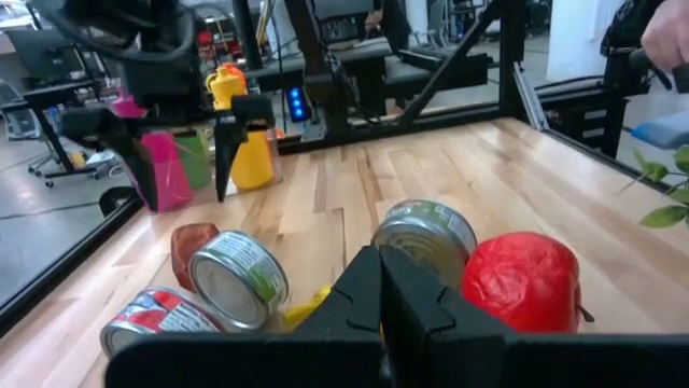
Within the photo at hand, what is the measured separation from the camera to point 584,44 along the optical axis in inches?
117.54

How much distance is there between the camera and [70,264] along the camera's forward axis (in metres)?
0.452

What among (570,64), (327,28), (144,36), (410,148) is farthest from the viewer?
(570,64)

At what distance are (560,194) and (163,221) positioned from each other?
1.843ft

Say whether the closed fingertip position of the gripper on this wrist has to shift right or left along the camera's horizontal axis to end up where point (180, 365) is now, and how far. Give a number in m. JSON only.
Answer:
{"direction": "left", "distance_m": 0.027}

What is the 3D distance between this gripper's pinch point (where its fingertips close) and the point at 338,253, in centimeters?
28.5

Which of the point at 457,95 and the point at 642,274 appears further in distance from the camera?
the point at 457,95

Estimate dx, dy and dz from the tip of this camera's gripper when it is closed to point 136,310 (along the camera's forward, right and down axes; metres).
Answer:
(0.108, -0.143, 0.052)

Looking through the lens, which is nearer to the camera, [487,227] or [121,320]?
[121,320]

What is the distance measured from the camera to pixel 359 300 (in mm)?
70

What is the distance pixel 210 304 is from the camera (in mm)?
315

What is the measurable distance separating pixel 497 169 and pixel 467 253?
28.1 cm

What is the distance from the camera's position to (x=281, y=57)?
1008 mm

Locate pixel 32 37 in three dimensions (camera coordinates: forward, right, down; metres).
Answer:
(3.435, -3.126, -1.593)

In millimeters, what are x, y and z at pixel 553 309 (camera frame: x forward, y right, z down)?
(209, 125, 68)

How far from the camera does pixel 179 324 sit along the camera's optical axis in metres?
0.212

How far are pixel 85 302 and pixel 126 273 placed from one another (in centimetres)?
5.2

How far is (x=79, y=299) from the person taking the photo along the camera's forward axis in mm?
393

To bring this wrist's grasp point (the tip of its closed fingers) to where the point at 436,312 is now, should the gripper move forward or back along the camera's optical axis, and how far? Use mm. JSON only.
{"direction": "back", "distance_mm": 44}

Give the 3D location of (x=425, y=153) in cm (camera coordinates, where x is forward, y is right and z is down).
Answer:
(62.1, 13.9, -7.8)

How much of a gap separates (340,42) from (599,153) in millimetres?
929

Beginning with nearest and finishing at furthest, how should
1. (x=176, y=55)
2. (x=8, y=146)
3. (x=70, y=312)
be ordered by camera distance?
(x=176, y=55), (x=70, y=312), (x=8, y=146)

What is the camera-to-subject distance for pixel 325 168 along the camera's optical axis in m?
0.636

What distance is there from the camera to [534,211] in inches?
15.65

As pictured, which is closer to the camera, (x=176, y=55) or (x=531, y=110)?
(x=176, y=55)

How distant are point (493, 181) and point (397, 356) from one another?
447 mm

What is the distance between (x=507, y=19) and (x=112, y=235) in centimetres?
79.5
